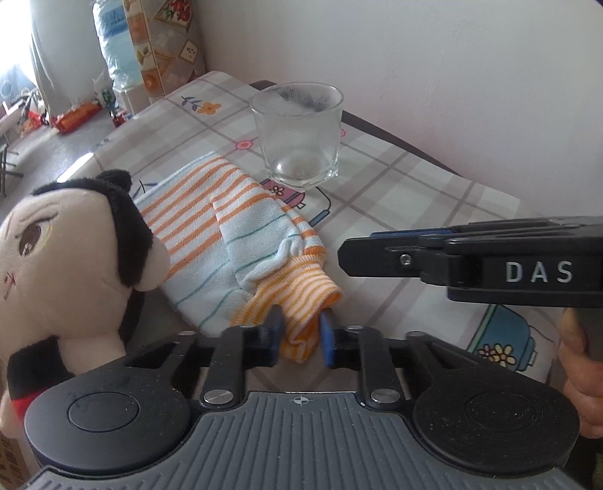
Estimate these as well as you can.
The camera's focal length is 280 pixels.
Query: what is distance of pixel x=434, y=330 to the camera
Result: About 15.7 cm.
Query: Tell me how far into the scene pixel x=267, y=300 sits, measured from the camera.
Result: I'd estimate 16.7 cm.
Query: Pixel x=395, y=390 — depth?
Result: The camera is 6.2 cm from pixel x=395, y=390.
